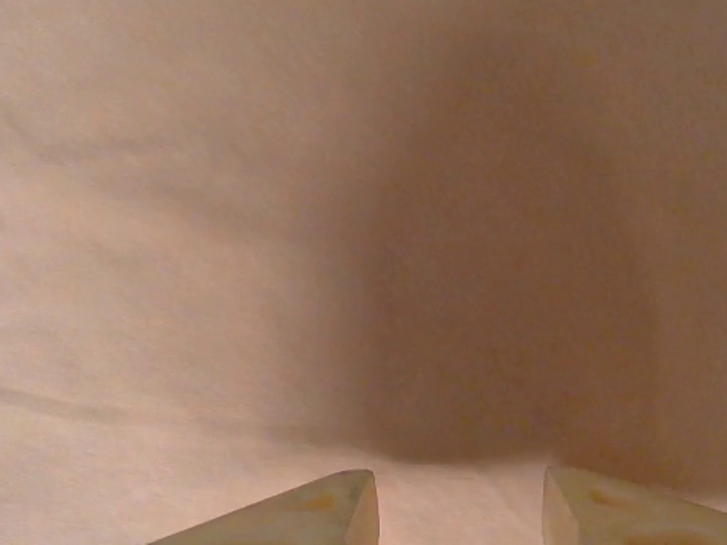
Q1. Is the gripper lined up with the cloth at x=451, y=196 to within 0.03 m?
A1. No.

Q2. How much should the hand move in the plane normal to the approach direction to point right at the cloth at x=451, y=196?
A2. 0.1 cm to the left; 4.2 cm up.

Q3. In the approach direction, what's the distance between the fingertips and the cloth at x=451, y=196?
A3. 2.0 cm.

